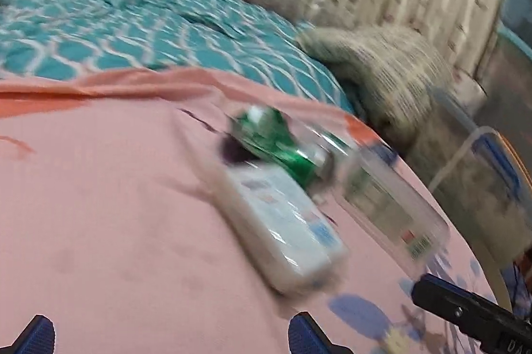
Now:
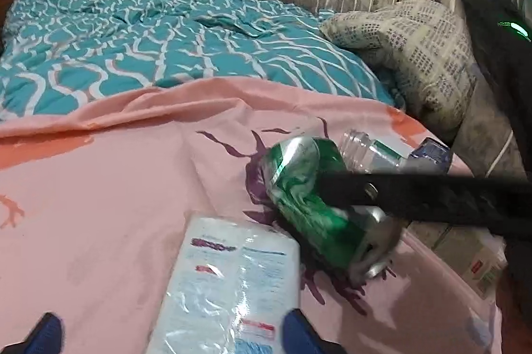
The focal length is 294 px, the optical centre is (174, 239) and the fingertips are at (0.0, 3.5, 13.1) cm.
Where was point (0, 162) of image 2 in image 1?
[4, 112]
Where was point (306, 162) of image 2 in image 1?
[269, 125]
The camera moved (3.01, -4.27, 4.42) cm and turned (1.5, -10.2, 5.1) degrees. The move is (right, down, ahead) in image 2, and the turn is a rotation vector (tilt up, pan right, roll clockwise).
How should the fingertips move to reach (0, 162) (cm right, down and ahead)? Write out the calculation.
In image 1: (4, 112)
Lens distortion: too large to triangulate
Depth ~ 26.9 cm
Right of the camera ~ -18.8 cm
Down from the camera ~ -8.3 cm
Offset = (right, down, depth) - fingertips = (-18.8, -8.3, 26.9) - (0.0, 3.5, 13.1) = (-18.8, -11.8, 13.8) cm
Is that point where the fingertips would close? no
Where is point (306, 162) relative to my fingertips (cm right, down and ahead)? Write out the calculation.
In image 1: (269, 125)
Lens distortion: too large to triangulate
Depth ~ 17.8 cm
Right of the camera ~ 8.9 cm
Down from the camera ~ -5.2 cm
Offset = (right, down, depth) - fingertips = (8.9, -5.2, 17.8) - (0.0, 3.5, 13.1) = (8.9, -8.7, 4.7) cm
Is that point where the fingertips would close? no
